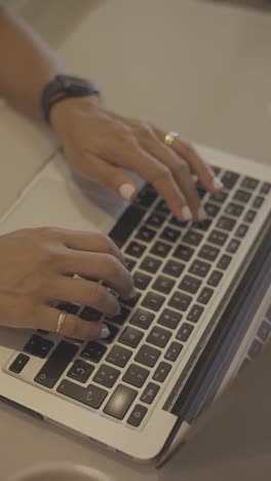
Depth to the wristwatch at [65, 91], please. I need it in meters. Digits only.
0.874

